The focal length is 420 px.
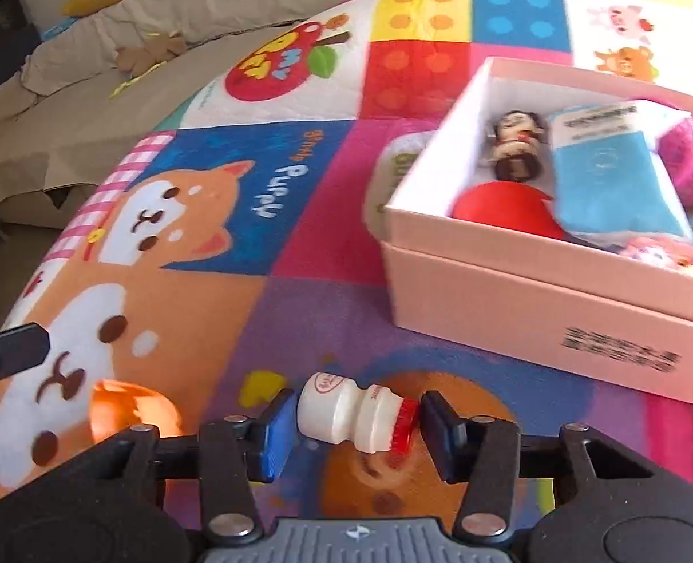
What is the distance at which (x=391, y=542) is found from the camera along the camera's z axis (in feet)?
0.172

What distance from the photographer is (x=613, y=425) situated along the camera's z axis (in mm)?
144

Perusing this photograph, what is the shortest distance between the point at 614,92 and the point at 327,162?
22.0cm

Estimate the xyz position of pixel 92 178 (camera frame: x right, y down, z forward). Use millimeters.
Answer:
(-669, -276, 959)

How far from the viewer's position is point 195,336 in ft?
0.727

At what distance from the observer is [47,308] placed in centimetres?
26.5

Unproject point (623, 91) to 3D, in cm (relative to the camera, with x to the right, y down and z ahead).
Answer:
(18.6, -13.2, 22.4)

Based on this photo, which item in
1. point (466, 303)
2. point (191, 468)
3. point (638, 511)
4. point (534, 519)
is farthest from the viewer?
point (466, 303)

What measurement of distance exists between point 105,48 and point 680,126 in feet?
6.195

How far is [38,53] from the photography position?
149.1 centimetres

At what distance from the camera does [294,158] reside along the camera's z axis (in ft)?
1.101

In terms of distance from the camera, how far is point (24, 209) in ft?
4.333

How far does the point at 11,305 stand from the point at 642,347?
165.1 centimetres

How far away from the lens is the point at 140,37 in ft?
4.218

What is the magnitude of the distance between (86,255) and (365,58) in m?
0.308

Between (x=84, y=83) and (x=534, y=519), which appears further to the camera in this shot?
(x=84, y=83)

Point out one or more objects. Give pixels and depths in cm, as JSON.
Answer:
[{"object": "small white yogurt bottle", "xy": [347, 420], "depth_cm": 12.0}, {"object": "blue packet", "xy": [610, 173], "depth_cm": 18.0}, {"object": "pink box", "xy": [570, 305], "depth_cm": 13.7}]
